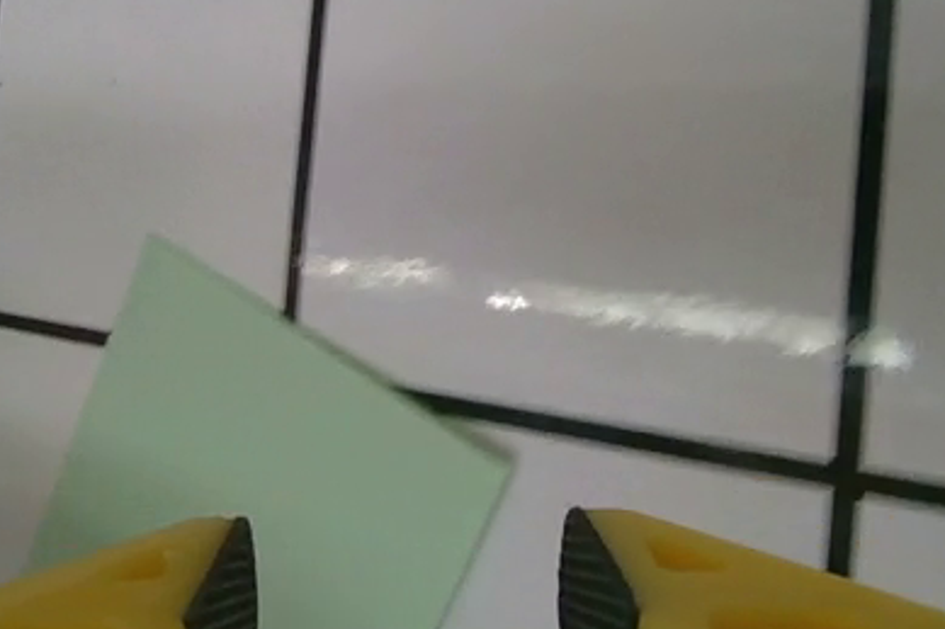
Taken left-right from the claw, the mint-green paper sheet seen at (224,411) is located 3.5 centimeters left.
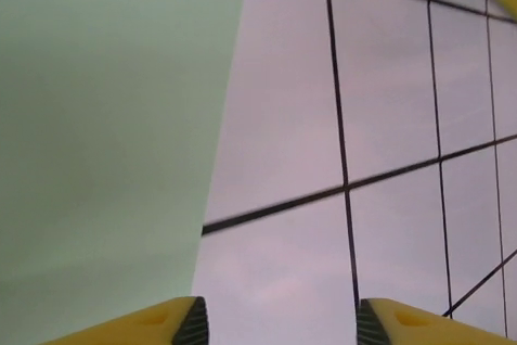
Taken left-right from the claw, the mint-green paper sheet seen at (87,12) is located 5.5 centimeters left.
